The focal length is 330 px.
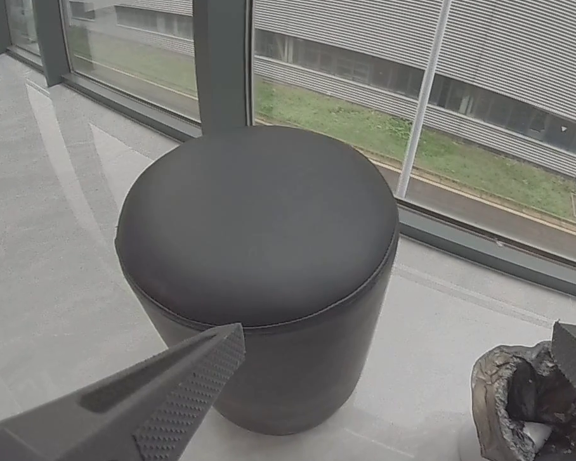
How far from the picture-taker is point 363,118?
851mm

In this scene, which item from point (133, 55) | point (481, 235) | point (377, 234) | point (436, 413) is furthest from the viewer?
point (133, 55)

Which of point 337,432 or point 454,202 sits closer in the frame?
point 337,432

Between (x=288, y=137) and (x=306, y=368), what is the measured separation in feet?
0.93

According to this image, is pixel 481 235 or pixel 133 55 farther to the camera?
pixel 133 55

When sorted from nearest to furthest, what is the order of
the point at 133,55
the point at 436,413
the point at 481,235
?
the point at 436,413, the point at 481,235, the point at 133,55

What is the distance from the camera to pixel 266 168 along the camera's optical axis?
0.40 m

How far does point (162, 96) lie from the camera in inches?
50.68

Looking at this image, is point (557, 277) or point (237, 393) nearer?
point (237, 393)

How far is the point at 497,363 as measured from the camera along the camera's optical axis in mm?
421

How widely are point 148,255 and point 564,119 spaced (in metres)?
0.81

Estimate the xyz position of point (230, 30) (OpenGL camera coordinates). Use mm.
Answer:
(-182, 522, -813)

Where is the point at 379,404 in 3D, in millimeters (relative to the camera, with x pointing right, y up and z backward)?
(153, -337, -597)

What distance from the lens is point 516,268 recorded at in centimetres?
73.8

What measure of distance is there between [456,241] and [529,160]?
0.29 m

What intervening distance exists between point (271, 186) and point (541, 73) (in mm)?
631

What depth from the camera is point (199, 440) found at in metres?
0.58

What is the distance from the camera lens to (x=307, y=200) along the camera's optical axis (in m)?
0.36

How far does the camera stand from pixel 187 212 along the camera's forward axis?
352 millimetres

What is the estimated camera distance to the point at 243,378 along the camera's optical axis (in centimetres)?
35.6

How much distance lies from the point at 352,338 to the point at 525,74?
2.144ft

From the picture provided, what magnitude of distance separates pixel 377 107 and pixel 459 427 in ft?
2.51

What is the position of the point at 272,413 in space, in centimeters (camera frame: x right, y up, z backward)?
(-3.2, -24.9, -44.8)
